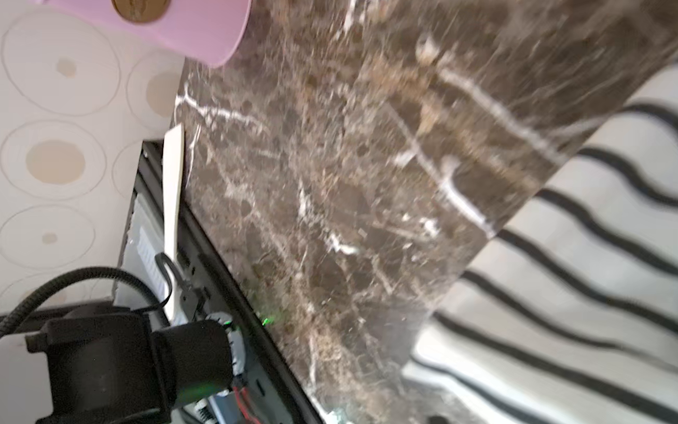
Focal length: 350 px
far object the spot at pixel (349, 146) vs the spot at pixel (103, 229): the spot at pixel (103, 229)
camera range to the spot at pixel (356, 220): 23.2 centimeters
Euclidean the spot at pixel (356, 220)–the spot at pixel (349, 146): 4.7 centimeters
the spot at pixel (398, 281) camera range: 20.8 centimeters
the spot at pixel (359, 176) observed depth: 23.1 centimeters
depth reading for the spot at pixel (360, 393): 22.4 centimeters
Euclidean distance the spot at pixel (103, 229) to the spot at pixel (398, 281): 48.8 centimeters
